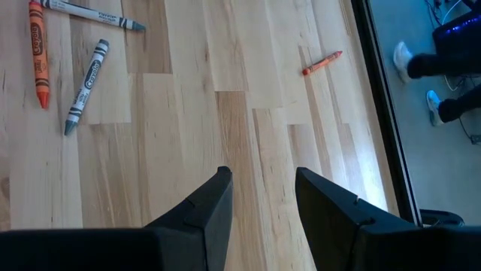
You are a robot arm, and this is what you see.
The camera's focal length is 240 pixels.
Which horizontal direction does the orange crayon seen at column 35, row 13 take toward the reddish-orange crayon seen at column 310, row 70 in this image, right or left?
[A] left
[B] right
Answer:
B
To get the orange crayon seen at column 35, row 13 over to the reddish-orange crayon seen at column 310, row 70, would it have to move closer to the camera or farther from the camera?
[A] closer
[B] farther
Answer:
B
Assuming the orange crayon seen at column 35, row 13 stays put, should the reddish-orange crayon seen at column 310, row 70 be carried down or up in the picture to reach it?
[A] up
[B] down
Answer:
A
